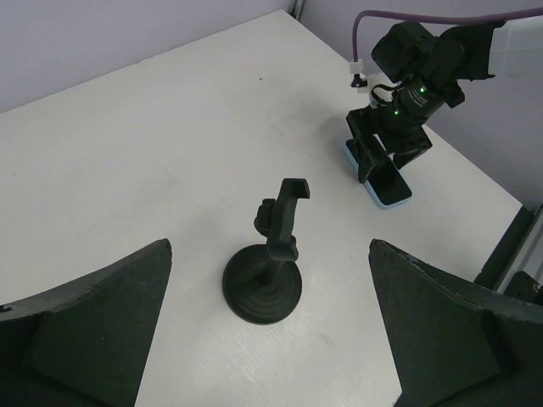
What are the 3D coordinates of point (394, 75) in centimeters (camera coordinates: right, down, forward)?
(16.8, -18.5, 45.9)

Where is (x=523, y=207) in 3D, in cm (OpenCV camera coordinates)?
(50.6, -0.3, 66.5)

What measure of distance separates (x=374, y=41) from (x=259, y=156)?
0.418 m

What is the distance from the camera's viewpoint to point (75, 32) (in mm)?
512

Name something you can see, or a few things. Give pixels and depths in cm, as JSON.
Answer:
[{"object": "phone", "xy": [392, 191], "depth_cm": 58.7}, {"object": "stand", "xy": [265, 284], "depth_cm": 45.1}]

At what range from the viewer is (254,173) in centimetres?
55.9

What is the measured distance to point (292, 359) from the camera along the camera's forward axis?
0.432m

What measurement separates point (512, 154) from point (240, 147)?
21.80 inches

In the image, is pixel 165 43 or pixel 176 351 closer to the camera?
pixel 176 351

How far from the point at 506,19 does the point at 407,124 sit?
0.543 ft

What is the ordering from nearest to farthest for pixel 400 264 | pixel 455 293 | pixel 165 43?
1. pixel 455 293
2. pixel 400 264
3. pixel 165 43

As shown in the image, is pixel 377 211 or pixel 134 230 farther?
pixel 377 211

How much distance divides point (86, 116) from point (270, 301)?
1.385ft

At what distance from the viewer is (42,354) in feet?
0.222

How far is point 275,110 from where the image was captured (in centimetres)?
63.9

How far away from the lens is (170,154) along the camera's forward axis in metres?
0.542

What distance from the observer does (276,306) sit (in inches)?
17.53

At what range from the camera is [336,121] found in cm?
66.0
